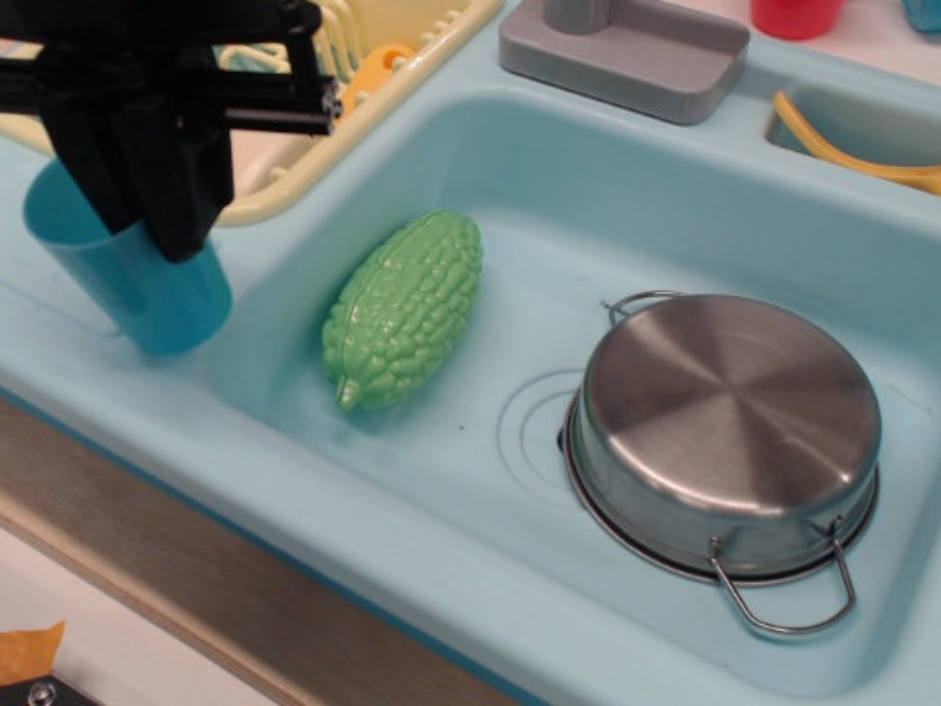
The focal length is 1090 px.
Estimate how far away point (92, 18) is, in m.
0.232
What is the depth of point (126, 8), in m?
0.228
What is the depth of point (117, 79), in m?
0.254
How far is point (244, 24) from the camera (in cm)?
23.0
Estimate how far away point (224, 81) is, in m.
0.248
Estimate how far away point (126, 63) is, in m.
0.258
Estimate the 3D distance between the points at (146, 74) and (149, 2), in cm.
2.4
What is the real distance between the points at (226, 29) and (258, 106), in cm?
2.2
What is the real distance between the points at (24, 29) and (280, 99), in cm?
5.8
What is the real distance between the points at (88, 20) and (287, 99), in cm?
4.5
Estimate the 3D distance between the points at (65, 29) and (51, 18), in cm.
0.4
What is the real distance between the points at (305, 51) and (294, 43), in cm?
0.3
